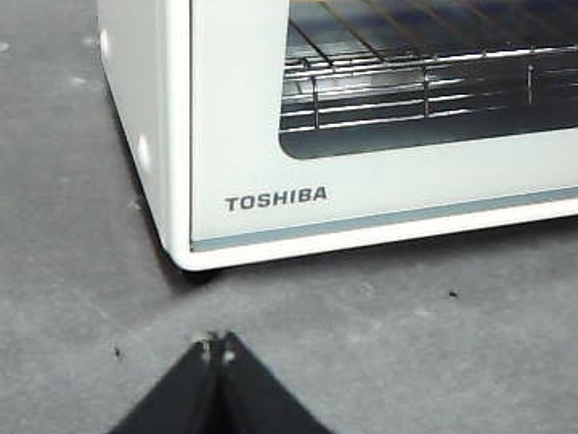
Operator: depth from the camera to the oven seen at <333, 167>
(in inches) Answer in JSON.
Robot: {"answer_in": 11.0}
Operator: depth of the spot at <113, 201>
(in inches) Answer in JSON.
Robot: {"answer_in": 14.2}
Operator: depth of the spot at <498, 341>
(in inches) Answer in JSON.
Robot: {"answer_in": 11.9}
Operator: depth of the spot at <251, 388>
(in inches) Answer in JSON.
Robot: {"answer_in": 4.2}
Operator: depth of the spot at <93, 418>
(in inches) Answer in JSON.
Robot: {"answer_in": 9.9}
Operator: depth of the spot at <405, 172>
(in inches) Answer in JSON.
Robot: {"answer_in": 11.6}
